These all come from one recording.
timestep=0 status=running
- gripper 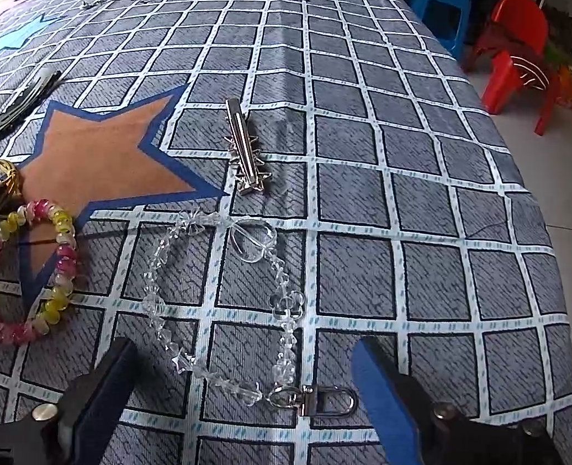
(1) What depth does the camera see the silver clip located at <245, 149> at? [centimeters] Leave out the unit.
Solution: 16.4
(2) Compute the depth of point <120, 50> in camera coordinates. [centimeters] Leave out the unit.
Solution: 23.3
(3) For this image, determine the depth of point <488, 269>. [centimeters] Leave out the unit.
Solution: 14.7
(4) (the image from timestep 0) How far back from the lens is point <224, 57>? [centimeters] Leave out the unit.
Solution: 22.7
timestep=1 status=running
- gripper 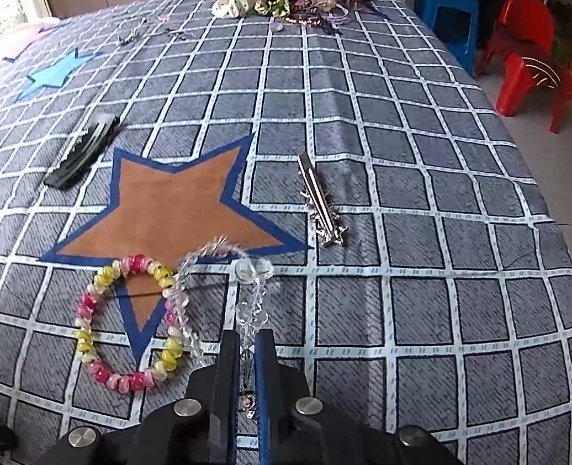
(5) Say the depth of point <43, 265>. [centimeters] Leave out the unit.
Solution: 17.3
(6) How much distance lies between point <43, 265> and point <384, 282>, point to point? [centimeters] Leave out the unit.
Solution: 20.2
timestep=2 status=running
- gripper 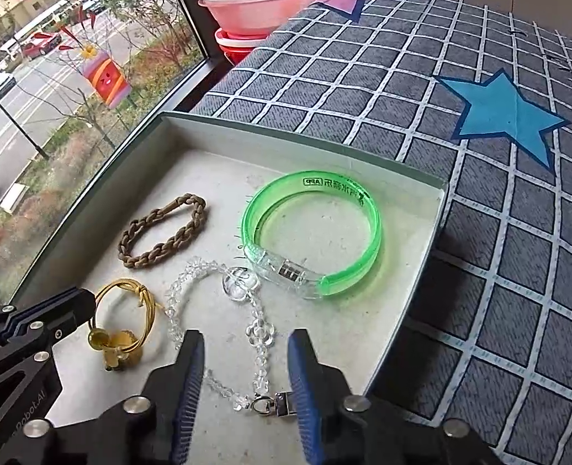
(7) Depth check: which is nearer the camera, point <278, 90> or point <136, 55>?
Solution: point <278, 90>
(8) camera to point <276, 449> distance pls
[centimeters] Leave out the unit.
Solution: 13.3
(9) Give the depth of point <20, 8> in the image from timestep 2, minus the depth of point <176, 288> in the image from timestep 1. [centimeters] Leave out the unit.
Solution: 33.4
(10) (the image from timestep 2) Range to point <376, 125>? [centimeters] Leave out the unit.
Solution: 23.6
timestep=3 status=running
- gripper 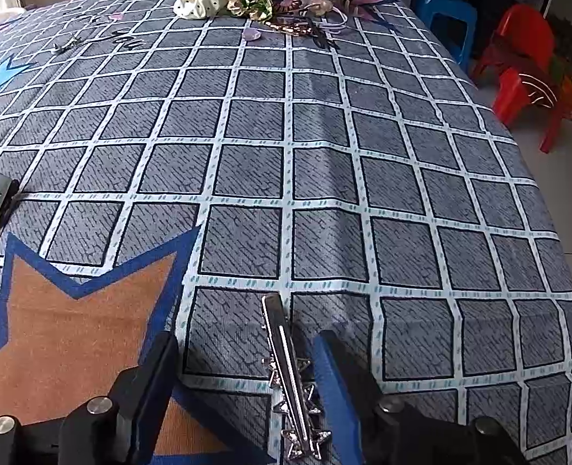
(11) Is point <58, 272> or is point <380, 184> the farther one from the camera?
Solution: point <380, 184>
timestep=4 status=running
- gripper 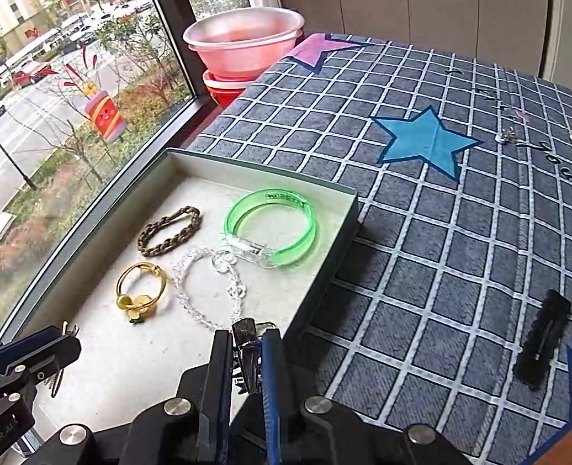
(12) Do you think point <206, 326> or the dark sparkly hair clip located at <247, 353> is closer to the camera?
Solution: dark sparkly hair clip located at <247, 353>
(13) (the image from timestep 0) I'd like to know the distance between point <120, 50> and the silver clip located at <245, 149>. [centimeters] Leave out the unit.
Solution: 17.7
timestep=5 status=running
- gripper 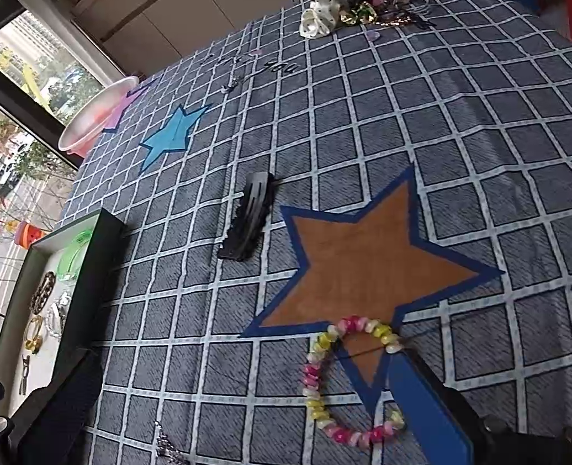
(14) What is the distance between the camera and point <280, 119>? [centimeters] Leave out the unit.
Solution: 33.1
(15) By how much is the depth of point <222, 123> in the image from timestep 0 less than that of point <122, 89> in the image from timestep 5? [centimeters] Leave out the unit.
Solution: 99.2
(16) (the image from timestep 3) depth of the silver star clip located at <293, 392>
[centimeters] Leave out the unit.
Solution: 11.0
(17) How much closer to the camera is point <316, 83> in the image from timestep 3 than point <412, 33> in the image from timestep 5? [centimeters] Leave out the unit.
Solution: 9.0
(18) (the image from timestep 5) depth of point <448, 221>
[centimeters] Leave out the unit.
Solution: 19.7
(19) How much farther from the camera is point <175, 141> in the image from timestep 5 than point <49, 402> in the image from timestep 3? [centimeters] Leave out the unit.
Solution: 31.6
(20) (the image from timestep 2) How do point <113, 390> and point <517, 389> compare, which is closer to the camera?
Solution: point <517, 389>
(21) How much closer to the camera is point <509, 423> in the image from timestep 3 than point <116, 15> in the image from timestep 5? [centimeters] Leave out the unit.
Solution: 103.2
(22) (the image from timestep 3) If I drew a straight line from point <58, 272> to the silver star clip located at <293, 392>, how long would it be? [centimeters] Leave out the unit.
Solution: 11.6
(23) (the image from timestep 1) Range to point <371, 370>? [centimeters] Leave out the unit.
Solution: 14.5
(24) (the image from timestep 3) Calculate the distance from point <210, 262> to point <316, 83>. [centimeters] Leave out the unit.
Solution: 16.0
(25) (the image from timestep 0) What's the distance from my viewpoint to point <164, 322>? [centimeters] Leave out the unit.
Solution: 11.9
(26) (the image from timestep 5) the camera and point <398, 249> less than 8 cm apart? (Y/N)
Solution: N
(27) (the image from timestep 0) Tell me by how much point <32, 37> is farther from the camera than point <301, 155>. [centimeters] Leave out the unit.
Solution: 9.6
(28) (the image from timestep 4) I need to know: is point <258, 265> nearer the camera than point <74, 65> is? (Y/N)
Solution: Y
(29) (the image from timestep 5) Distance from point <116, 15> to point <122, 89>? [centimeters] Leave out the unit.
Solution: 40.3
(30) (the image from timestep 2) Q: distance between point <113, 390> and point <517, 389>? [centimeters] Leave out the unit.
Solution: 21.7
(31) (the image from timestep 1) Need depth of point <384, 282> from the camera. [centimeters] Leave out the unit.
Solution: 17.0
